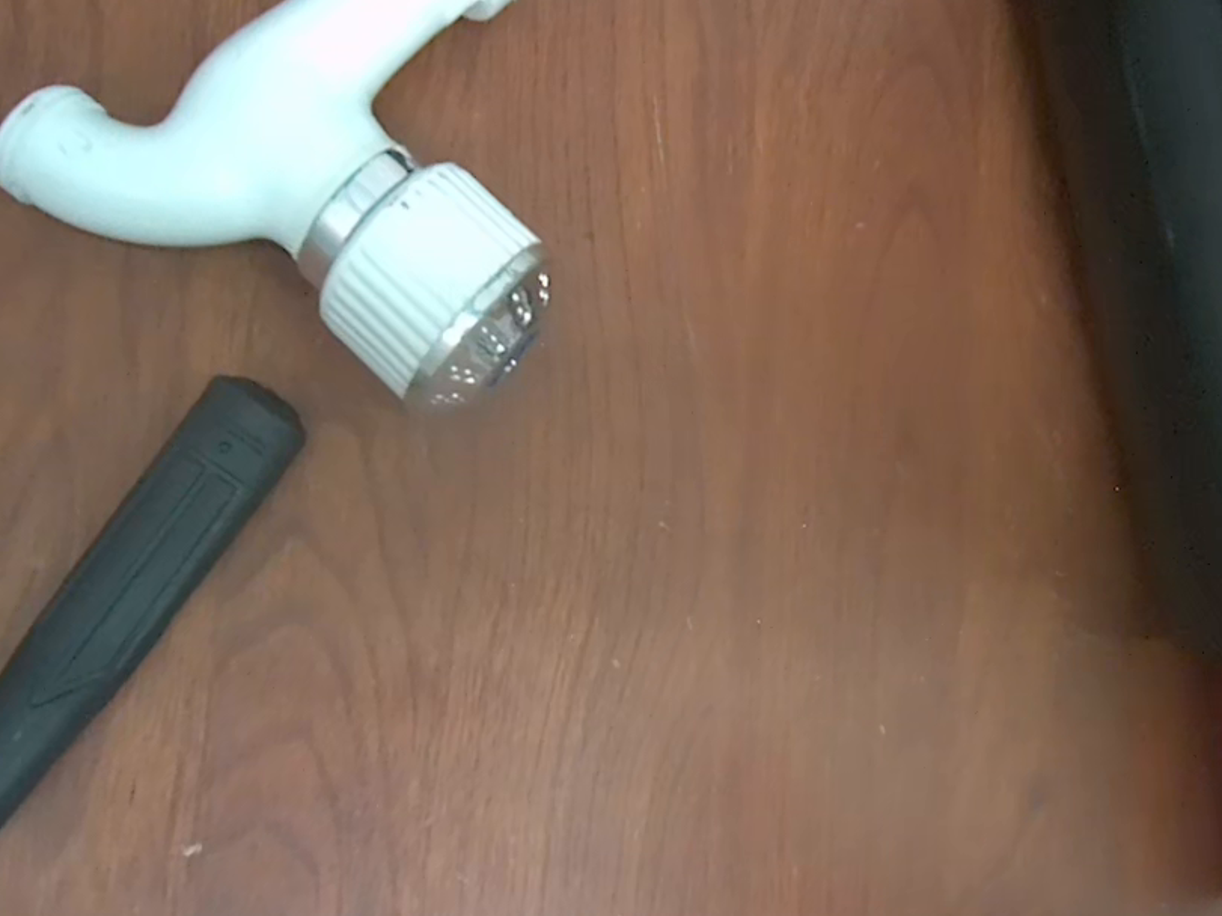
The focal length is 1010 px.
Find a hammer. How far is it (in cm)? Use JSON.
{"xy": [187, 500], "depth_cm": 17.5}
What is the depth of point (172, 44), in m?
0.188
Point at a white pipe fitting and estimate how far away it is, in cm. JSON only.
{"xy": [278, 161], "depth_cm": 17.4}
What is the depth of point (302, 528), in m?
0.192
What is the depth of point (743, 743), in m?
0.229
